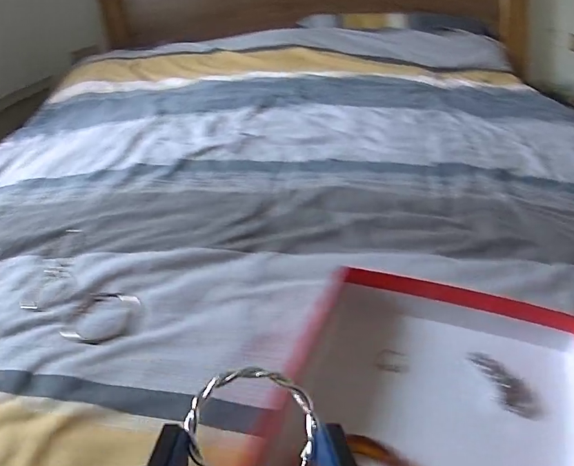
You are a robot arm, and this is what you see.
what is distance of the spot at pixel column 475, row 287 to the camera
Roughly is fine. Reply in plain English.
The spot at pixel column 475, row 287 is at a depth of 35cm.

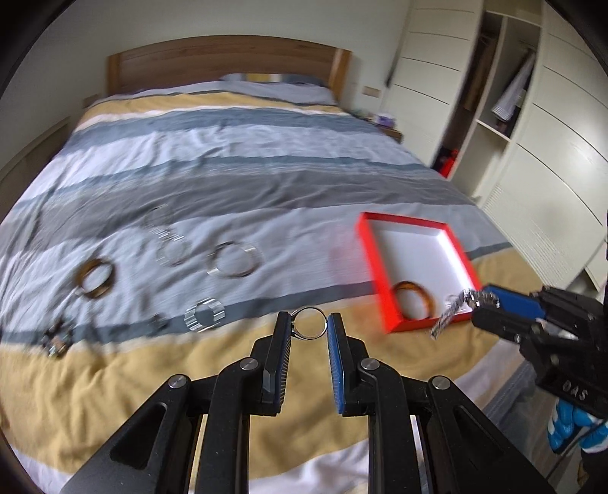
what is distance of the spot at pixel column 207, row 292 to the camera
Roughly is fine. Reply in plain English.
The spot at pixel column 207, row 292 is at a depth of 27cm.

